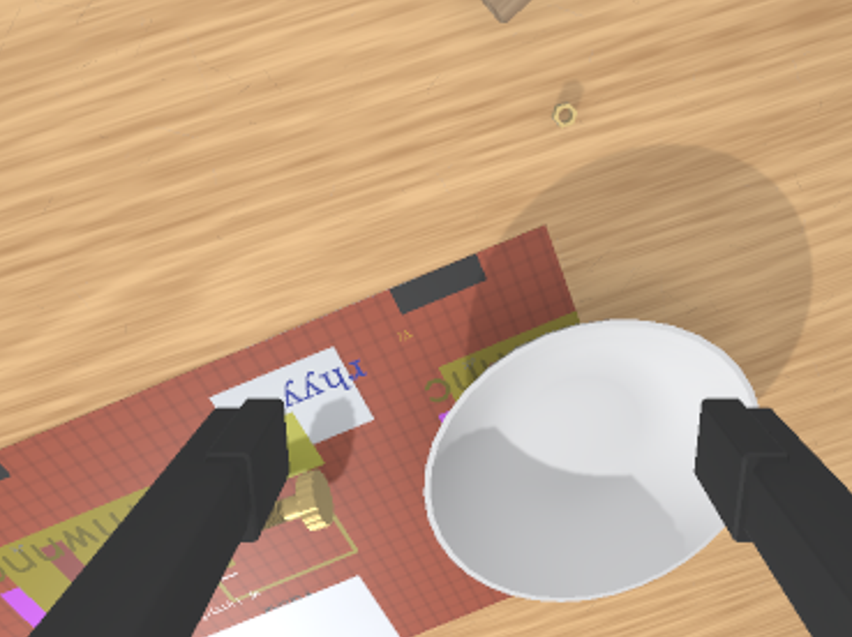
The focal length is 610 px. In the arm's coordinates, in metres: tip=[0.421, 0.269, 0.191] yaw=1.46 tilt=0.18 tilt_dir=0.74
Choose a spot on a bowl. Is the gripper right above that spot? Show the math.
Bowl: at (580, 460)
Spot straight below the gripper: (426, 188)
Offset right in the picture ≈ 0.082 m
Offset up in the picture ≈ -0.160 m
Picture right, in the arm's axes = (cos(yaw), sin(yaw)) = (cos(1.46), sin(1.46)) = (0.111, 0.994)
Picture up, in the arm's axes = (-sin(yaw), cos(yaw)) = (-0.994, 0.111)
Move = offset right × picture right + offset up × picture up = 0.082 × (0.111, 0.994) + (-0.160) × (-0.994, 0.111) = (0.168, 0.064) m
New position = tip + move = (0.421, 0.269) + (0.168, 0.064) = (0.589, 0.333) m
Distance to move = √(0.168² + 0.064²) = 0.180 m
Lined up (within 0.02 m)? 0.180 ≥ 0.02, so no
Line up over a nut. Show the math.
Nut: at (571, 116)
Spot straight below the gripper: (426, 188)
Offset right in the picture ≈ 0.065 m
Offset up in the picture ≈ 0.032 m
Picture right, in the arm's axes = (cos(yaw), sin(yaw)) = (cos(1.46), sin(1.46)) = (0.111, 0.994)
Picture up, in the arm's axes = (-sin(yaw), cos(yaw)) = (-0.994, 0.111)
Move = offset right × picture right + offset up × picture up = 0.065 × (0.111, 0.994) + 0.032 × (-0.994, 0.111) = (-0.025, 0.068) m
New position = tip + move = (0.421, 0.269) + (-0.025, 0.068) = (0.396, 0.337) m
Distance to move = √((-0.025)² + 0.068²) = 0.072 m
Lined up to begin with (within 0.02 m)? 0.072 ≥ 0.02, so no
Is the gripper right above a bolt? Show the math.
Bolt: at (305, 504)
Spot straight below the gripper: (426, 188)
Offset right in the picture ≈ -0.066 m
Offset up in the picture ≈ -0.152 m
Picture right, in the arm's axes = (cos(yaw), sin(yaw)) = (cos(1.46), sin(1.46)) = (0.111, 0.994)
Picture up, in the arm's axes = (-sin(yaw), cos(yaw)) = (-0.994, 0.111)
Move = offset right × picture right + offset up × picture up = -0.066 × (0.111, 0.994) + (-0.152) × (-0.994, 0.111) = (0.144, -0.082) m
New position = tip + move = (0.421, 0.269) + (0.144, -0.082) = (0.565, 0.187) m
Distance to move = √(0.144² + (-0.082)²) = 0.166 m
Lined up (within 0.02 m)? 0.166 ≥ 0.02, so no
